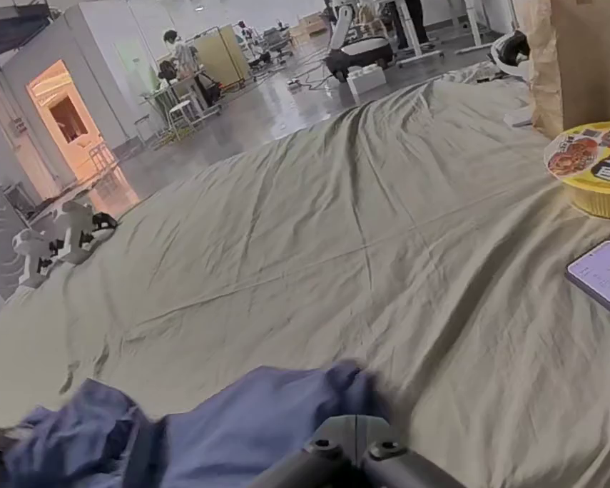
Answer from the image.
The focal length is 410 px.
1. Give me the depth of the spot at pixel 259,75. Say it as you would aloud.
six hundred ninety centimetres
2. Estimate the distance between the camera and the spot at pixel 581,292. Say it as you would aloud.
thirty-three centimetres
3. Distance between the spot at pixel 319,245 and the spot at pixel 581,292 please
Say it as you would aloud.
thirty-seven centimetres
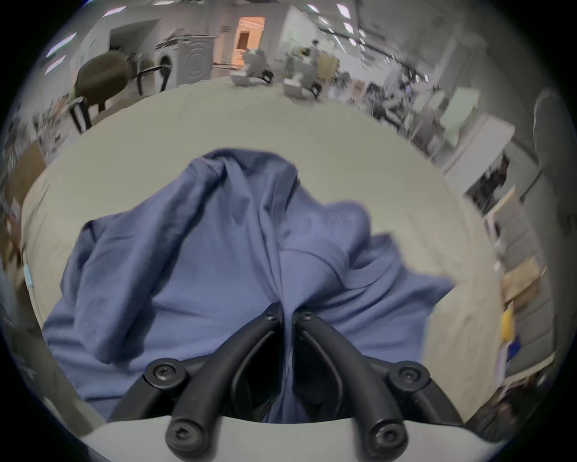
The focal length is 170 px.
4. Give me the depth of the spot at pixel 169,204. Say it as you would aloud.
fourteen centimetres
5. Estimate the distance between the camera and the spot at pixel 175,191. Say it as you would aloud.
fifteen centimetres
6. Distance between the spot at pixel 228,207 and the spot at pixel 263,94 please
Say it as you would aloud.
fifty-four centimetres
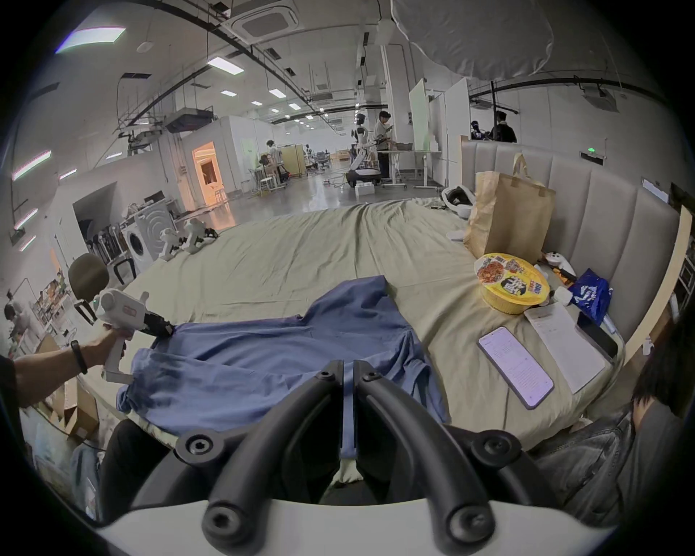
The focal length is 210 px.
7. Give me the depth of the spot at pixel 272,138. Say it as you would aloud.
six hundred four centimetres
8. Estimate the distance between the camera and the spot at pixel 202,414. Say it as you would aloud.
twenty-four centimetres
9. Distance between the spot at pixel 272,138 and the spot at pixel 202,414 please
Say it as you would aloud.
eight hundred twenty-five centimetres
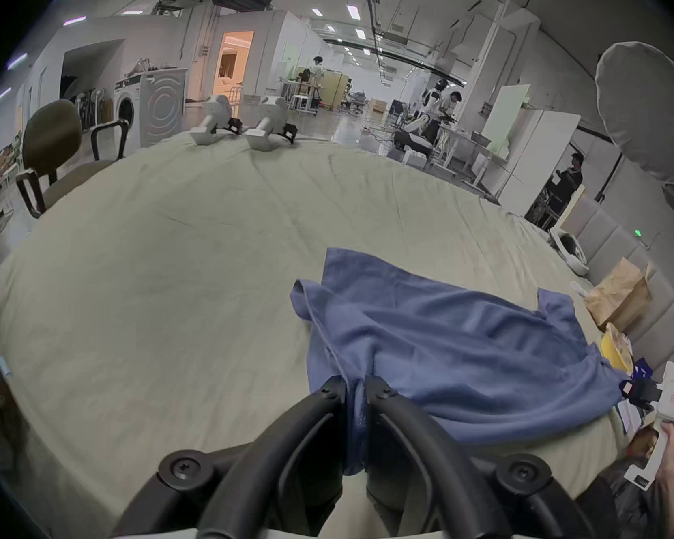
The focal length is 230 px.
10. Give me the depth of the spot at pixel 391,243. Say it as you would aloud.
forty centimetres
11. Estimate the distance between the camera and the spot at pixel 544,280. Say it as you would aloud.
fifty centimetres
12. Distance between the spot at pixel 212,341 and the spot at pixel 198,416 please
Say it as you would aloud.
eight centimetres
